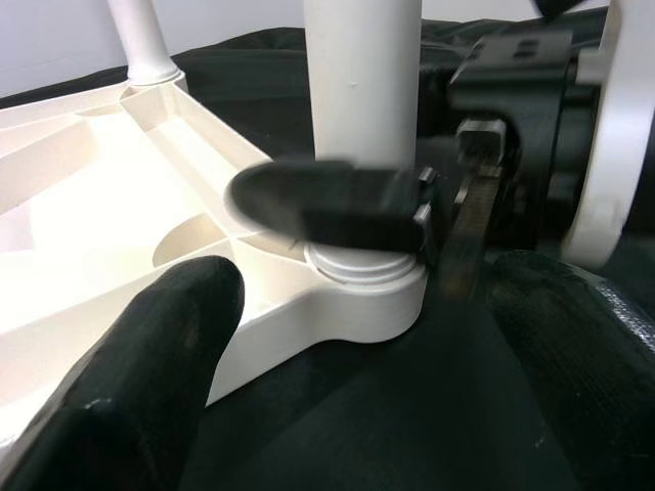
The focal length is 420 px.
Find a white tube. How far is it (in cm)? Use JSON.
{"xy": [150, 67], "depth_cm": 36.8}
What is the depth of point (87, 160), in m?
0.315
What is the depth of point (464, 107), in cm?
12.0
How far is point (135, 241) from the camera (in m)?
0.226
